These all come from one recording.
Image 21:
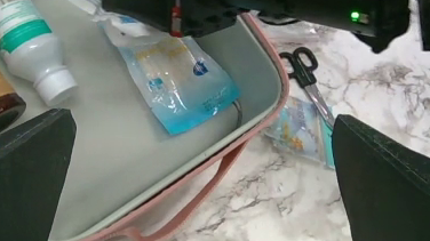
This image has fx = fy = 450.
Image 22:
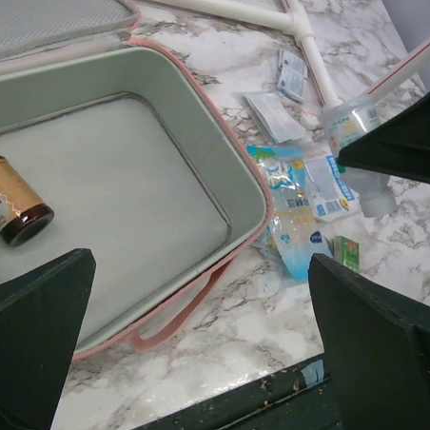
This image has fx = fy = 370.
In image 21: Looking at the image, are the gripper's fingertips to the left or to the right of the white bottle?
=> right
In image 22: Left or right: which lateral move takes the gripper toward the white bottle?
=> right
